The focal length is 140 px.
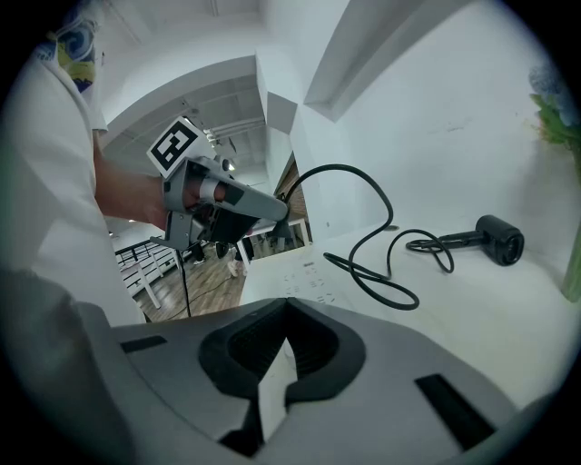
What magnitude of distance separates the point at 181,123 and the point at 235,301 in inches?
71.17

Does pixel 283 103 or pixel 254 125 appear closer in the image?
pixel 283 103

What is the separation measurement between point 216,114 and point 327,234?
3.625 metres

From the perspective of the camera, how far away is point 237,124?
2.611 meters

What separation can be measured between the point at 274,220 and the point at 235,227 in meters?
0.070

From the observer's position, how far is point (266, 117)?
93.7 cm

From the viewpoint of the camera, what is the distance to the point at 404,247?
0.988ft

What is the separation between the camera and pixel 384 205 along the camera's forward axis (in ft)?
1.816

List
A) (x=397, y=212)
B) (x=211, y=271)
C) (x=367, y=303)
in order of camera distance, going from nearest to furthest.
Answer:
(x=367, y=303) < (x=397, y=212) < (x=211, y=271)

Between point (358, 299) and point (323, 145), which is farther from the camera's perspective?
point (323, 145)

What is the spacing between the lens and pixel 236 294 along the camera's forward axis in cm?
163.8

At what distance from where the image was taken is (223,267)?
271.2cm

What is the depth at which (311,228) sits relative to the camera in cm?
122.8

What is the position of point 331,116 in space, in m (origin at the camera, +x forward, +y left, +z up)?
(0.696, -0.258, 0.710)

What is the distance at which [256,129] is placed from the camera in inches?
135.33

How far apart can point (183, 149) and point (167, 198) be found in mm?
57

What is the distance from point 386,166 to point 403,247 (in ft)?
1.219

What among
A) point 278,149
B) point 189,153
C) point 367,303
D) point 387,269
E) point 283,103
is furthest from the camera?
point 278,149

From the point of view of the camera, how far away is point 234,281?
199.7 centimetres

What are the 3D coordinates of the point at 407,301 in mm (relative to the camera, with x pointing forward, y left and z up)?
(155, -175, -108)

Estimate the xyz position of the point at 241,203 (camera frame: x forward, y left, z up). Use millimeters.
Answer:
(146, 54, 29)

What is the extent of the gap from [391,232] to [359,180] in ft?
1.287
